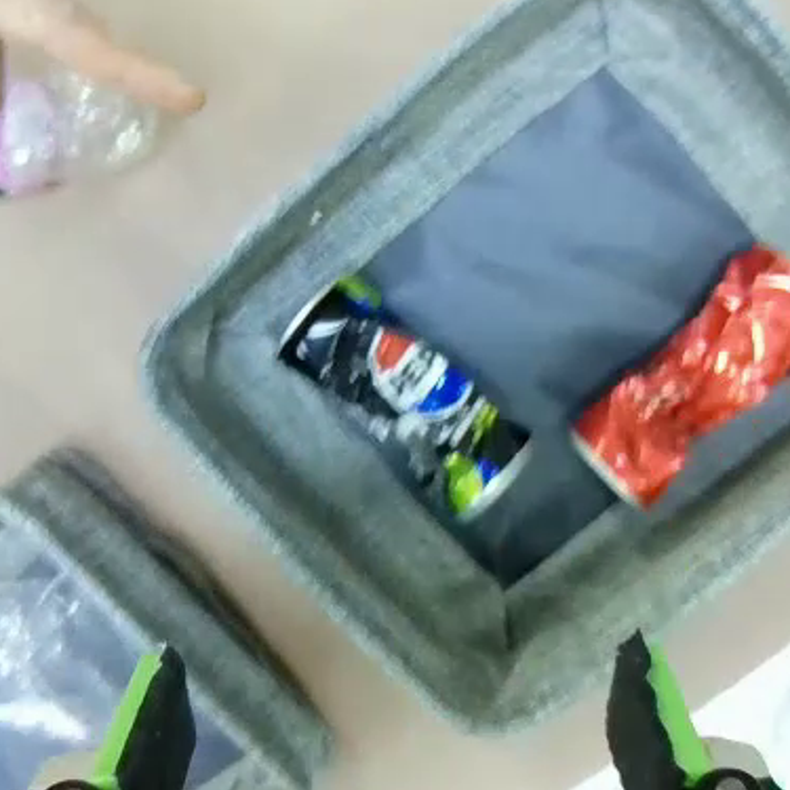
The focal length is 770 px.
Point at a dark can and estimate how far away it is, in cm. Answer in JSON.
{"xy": [420, 405], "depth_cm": 30.8}
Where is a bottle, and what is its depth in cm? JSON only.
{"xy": [60, 127], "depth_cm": 30.6}
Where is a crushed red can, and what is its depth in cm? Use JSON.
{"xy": [765, 314], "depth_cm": 28.1}
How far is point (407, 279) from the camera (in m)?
0.337
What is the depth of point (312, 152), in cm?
33.6
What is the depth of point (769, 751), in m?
0.496
